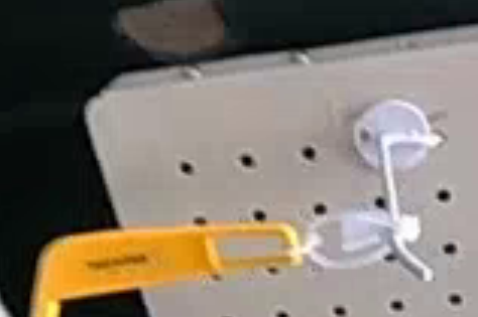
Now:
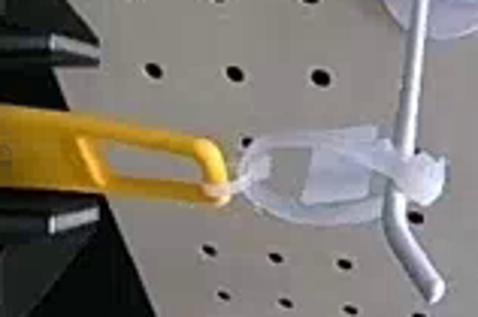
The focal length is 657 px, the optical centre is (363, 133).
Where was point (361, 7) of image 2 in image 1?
[343, 157]
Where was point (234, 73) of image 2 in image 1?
[257, 216]
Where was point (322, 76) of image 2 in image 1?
[321, 208]
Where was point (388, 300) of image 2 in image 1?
out of view
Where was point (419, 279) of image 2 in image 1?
[418, 272]
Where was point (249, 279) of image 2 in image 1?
out of view
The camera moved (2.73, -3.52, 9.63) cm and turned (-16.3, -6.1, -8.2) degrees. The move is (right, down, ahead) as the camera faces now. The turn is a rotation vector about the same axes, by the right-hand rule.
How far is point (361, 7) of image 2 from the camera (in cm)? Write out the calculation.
In image 1: (343, 157)
Lens distortion: small
Without the rotation = (343, 157) rotated by (16.3, 6.1, 8.2) degrees = (424, -31)
Parallax in x = 424 - 361 = 63 px
Pixels from centre = 424 - 363 = 61 px
Depth = (focal length · move right - pixels from centre · move ahead) / parallax = (657 · 2.73 - 61 · 9.63) / 63 = (1793.61 - 587.43) / 63 = 1206.18 / 63 = 19.1 cm
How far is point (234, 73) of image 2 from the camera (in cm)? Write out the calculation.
In image 1: (257, 216)
Lens distortion: small
Without the rotation = (257, 216) rotated by (16.3, 6.1, 8.2) degrees = (330, 17)
Parallax in x = 330 - 234 = 96 px
Pixels from centre = 330 - 363 = -33 px
Depth = (focal length · move right - pixels from centre · move ahead) / parallax = (657 · 2.73 - (-33) · 9.63) / 96 = (1793.61 - (-317.79)) / 96 = 2111.4 / 96 = 22.0 cm
